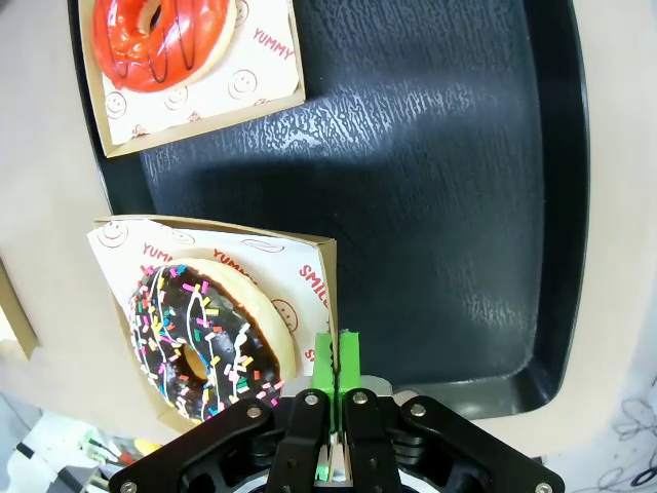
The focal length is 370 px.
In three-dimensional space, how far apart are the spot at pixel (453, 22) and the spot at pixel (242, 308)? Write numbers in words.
Seventeen centimetres
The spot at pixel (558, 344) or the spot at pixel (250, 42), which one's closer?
The spot at pixel (250, 42)
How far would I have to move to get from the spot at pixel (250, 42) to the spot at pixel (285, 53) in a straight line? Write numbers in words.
Two centimetres
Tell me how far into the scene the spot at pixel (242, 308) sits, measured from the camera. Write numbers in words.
Fourteen centimetres
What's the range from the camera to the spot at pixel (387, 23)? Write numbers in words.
Seventeen centimetres
